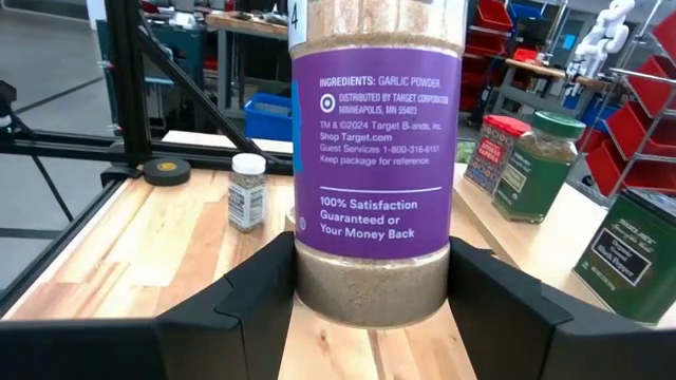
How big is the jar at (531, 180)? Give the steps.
True span: about 11.2 cm
Edges: (512, 221), (562, 115)
Apparent span = sqrt((562 - 512)^2 + (221 - 115)^2) = 117 px
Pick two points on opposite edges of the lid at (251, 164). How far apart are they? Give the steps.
True span: about 4.4 cm
Edges: (232, 164), (265, 164)
Apparent span = 265 - 232 = 33 px
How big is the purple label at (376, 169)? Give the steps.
True span: about 4.9 cm
Edges: (376, 49), (376, 258)
Apparent span = 258 - 49 = 209 px
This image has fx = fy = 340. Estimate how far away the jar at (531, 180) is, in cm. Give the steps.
Depth = focal length * true span / apparent span = 340 * 11.2 / 117 = 32.5 cm
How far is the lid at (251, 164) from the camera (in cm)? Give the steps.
Depth = focal length * true span / apparent span = 340 * 4.4 / 33 = 45.3 cm
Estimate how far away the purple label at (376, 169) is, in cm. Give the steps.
Depth = focal length * true span / apparent span = 340 * 4.9 / 209 = 8.0 cm
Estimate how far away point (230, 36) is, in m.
2.37
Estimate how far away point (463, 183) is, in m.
0.43
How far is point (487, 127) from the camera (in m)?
0.41
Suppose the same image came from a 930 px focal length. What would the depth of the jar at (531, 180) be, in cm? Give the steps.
Depth = focal length * true span / apparent span = 930 * 11.2 / 117 = 89.0 cm
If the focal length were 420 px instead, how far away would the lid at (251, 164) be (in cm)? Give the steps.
Depth = focal length * true span / apparent span = 420 * 4.4 / 33 = 56.0 cm
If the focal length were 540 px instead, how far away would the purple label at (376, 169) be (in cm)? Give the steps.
Depth = focal length * true span / apparent span = 540 * 4.9 / 209 = 12.7 cm
